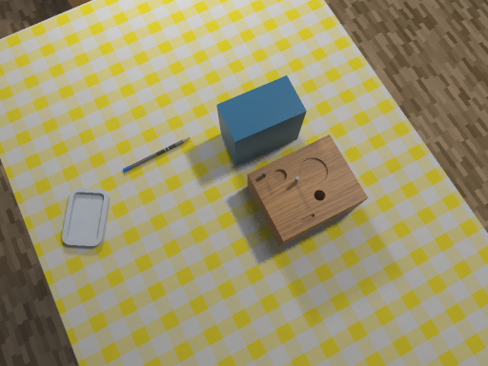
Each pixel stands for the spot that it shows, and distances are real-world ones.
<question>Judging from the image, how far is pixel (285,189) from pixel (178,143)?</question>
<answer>0.220 m</answer>
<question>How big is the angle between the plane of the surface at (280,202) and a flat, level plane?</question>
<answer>0 degrees</answer>
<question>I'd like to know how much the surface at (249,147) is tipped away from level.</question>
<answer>90 degrees</answer>
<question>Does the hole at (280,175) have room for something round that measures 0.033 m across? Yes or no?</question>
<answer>No</answer>
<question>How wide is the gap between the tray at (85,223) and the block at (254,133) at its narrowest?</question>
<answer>0.225 m</answer>
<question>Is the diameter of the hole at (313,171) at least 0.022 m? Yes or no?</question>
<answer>Yes</answer>
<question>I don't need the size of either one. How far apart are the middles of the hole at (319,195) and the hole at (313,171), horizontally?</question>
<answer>0.040 m</answer>
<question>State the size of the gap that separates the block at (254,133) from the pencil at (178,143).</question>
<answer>0.056 m</answer>
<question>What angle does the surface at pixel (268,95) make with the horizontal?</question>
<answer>0 degrees</answer>
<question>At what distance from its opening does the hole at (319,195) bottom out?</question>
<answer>0.029 m</answer>
